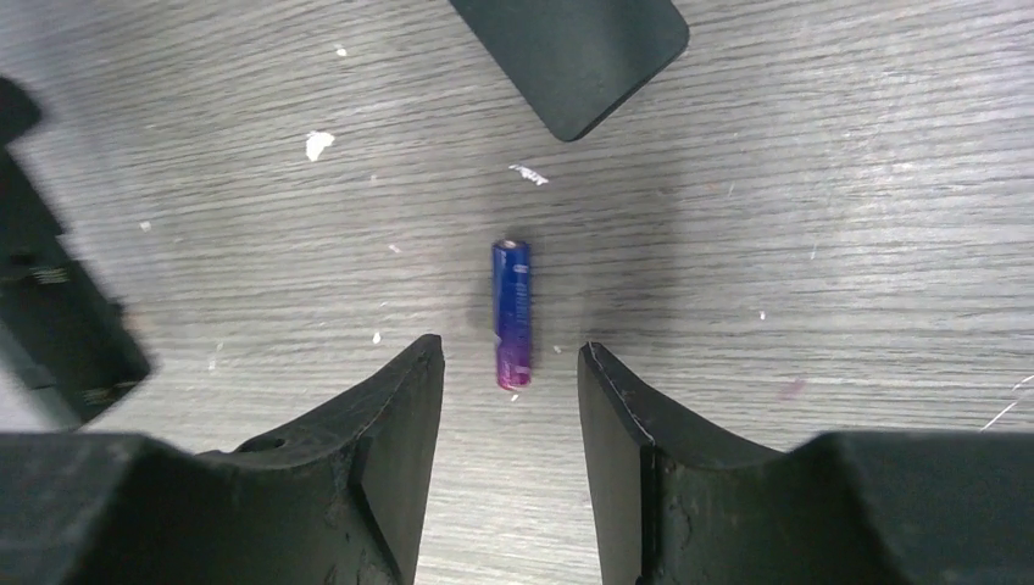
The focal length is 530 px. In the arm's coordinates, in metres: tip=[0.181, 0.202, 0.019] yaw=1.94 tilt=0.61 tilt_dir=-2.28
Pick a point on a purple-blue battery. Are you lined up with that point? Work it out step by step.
Purple-blue battery: pixel (512, 311)
Going straight down, the gripper lands at: (513, 348)
Offset right in the image ≈ 0.000 m
Offset up in the image ≈ 0.011 m
Image right, in the arm's axes = (cos(yaw), sin(yaw)) = (cos(1.94), sin(1.94)) = (-0.361, 0.933)
Image up, in the arm's axes = (-sin(yaw), cos(yaw)) = (-0.933, -0.361)
Move = offset right × image right + offset up × image up = 0.000 × (-0.361, 0.933) + 0.011 × (-0.933, -0.361) = (-0.010, -0.004) m
Goal = tip + move = (0.181, 0.202) + (-0.010, -0.004) = (0.171, 0.198) m
Distance to move = √((-0.010)² + (-0.004)²) = 0.011 m
Lined up (within 0.02 m)? 0.011 < 0.02, so yes
